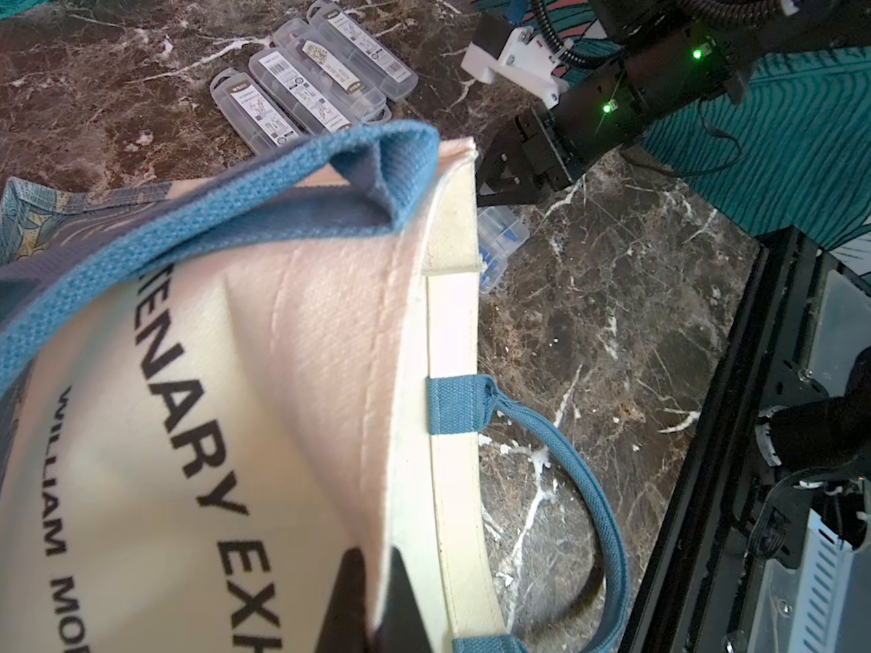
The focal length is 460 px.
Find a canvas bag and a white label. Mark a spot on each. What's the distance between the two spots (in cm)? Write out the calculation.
Canvas bag: pixel (166, 429), depth ≈ 11.2 cm
White label: pixel (339, 20), depth ≈ 51.2 cm
Gap in the image plane ≈ 32.7 cm
Depth gap = 51.2 - 11.2 = 40.0 cm
Straight-line distance = √(gap in the image plane² + depth gap²) = √(32.7² + 40.0²) = 51.7 cm
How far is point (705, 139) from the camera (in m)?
0.57
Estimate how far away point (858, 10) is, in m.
0.23
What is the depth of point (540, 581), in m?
0.34
